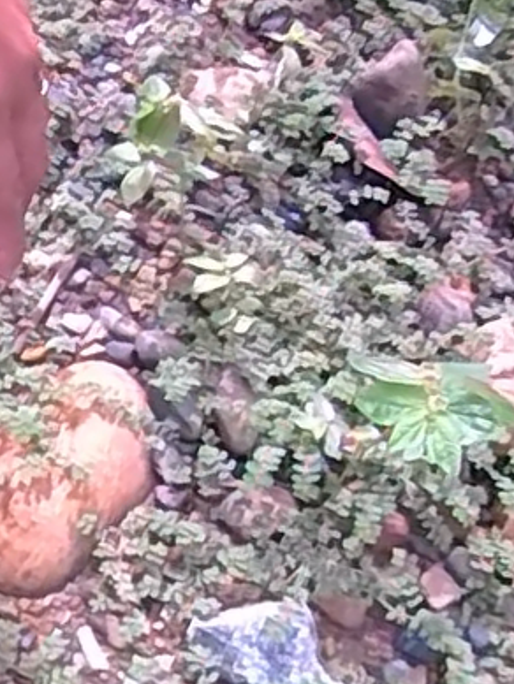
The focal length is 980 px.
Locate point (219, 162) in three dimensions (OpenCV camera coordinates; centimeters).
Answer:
(-2.5, -11.6, 62.5)

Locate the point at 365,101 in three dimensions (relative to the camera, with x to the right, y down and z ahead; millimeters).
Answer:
(72, -163, 658)

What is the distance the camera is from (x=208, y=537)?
1.699ft

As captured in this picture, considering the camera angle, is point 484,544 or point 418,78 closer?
point 484,544

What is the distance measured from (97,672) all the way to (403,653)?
0.154 meters

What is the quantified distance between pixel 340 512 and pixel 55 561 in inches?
5.87

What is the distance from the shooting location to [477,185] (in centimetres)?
65.5

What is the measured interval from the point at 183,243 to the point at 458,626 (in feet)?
0.877

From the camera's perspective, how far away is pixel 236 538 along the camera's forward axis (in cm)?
52.5

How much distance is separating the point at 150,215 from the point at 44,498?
20.2 centimetres

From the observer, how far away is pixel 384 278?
0.587 m

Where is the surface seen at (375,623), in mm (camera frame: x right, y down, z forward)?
(60, 143, 518)

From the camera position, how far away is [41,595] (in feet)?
1.657

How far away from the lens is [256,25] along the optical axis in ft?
2.284

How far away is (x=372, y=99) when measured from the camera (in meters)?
0.653

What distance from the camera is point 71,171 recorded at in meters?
0.623

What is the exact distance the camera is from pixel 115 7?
697mm

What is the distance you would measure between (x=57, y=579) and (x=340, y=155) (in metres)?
0.306

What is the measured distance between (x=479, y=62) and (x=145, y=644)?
1.374 ft
